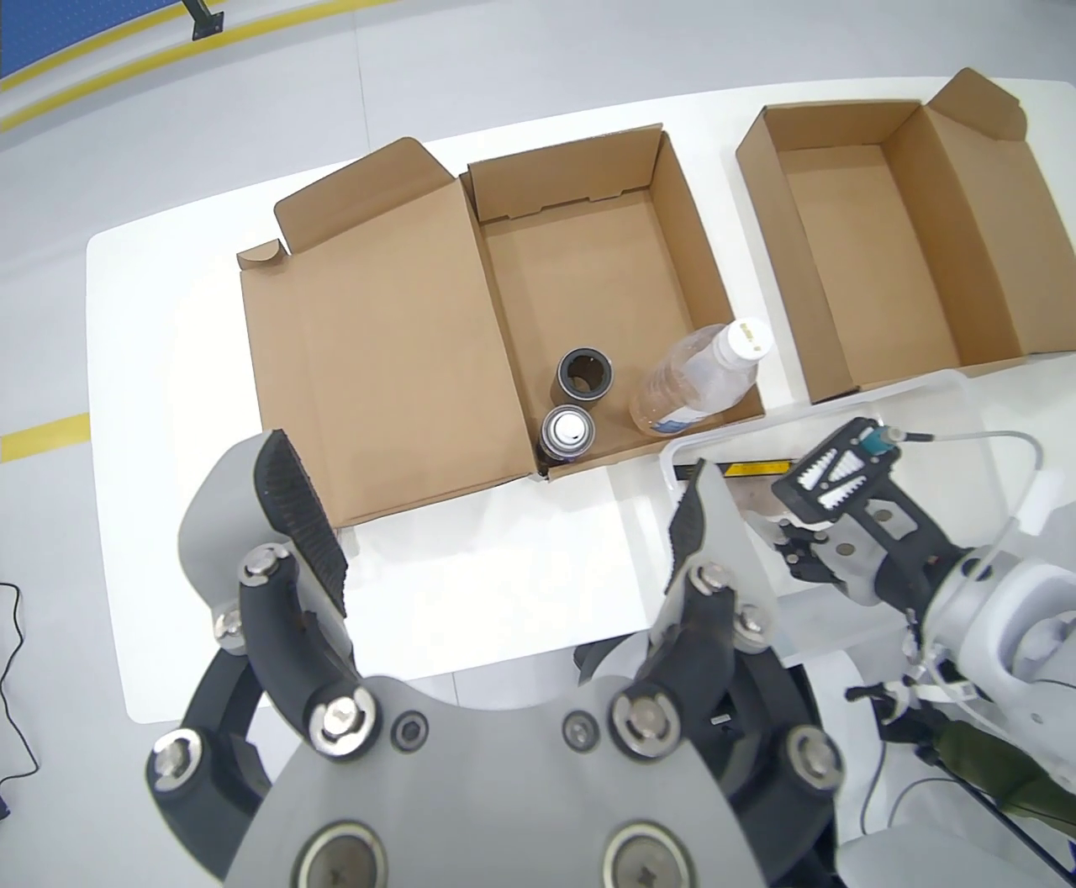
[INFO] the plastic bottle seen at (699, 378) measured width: 6.4 centimetres
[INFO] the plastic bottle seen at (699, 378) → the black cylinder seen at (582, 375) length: 13.0 centimetres
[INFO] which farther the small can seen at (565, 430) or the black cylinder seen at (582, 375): The black cylinder
